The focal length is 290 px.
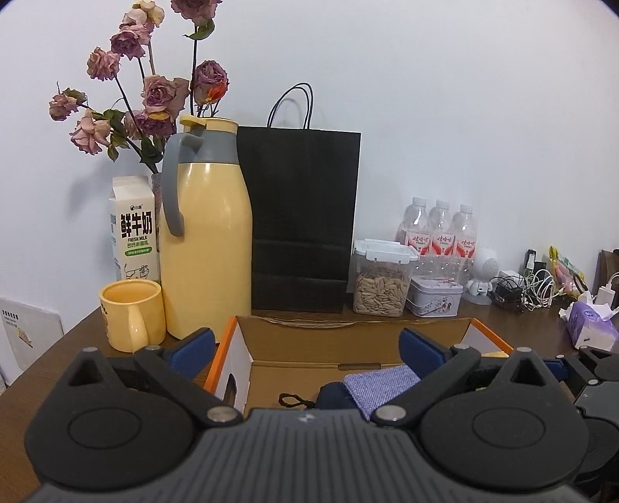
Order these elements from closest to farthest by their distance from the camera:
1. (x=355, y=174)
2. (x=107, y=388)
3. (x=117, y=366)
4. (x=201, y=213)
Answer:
(x=107, y=388) → (x=117, y=366) → (x=201, y=213) → (x=355, y=174)

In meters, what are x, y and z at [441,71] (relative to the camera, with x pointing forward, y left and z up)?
(0.525, -0.317, 0.444)

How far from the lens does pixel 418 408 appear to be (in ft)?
0.201

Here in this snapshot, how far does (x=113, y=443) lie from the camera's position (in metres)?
0.041

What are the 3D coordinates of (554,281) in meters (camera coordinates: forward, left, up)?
(0.571, -0.672, -0.062)

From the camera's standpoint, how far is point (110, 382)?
0.064m

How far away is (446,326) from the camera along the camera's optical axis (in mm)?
355

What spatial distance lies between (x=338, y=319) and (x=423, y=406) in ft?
1.492

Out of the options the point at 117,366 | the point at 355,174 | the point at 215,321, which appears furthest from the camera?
the point at 355,174

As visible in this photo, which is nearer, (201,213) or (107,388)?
(107,388)

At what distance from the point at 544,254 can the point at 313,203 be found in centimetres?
73.2

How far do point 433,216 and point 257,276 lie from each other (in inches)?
15.88

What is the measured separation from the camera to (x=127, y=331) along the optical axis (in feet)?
1.022

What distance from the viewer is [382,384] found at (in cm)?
23.8

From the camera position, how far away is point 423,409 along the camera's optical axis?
6.1 cm

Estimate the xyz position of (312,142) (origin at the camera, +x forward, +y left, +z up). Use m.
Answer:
(0.463, -0.008, 0.197)

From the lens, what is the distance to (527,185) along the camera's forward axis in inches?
23.82

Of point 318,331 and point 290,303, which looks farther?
point 290,303

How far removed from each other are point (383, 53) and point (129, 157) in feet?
2.037

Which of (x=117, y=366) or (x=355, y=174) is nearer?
(x=117, y=366)

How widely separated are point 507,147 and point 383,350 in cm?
62.7

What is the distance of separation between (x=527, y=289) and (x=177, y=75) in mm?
1011

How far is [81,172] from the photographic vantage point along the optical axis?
0.537 m
